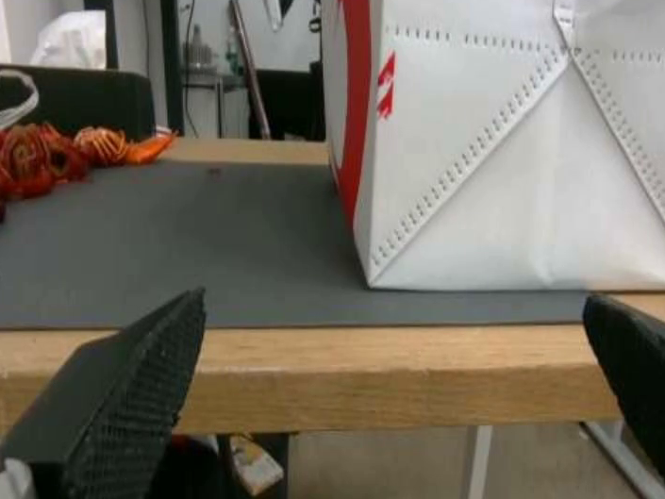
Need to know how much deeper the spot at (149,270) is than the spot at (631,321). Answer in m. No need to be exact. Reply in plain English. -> About 0.16m further away.
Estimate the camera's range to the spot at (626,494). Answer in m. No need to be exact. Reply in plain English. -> That's 1.36m.
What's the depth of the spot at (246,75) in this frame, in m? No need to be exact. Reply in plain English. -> That's 2.64m.
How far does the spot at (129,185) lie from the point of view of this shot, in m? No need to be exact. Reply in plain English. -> Roughly 0.45m from the viewpoint.
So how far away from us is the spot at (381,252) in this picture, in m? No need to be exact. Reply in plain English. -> Around 0.23m.
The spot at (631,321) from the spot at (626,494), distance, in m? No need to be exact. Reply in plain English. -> I get 1.62m.
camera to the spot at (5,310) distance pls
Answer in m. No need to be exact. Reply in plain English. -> 0.22m or so.
